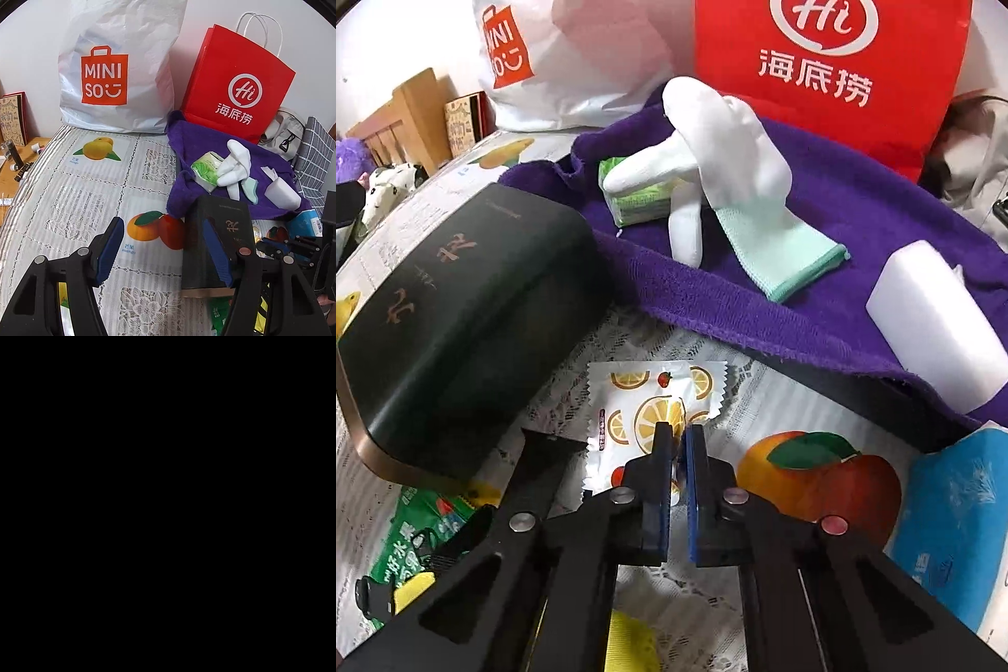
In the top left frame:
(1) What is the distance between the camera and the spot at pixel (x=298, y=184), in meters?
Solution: approx. 0.340 m
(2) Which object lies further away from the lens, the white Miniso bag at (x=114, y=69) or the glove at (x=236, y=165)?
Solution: the glove
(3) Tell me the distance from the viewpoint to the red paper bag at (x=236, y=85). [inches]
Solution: approx. 11.4 in
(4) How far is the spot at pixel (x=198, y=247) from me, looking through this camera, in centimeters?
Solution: approx. 14.7 cm
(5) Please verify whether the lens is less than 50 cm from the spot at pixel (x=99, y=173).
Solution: yes
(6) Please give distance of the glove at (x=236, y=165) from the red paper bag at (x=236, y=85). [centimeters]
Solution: approx. 18.5 cm
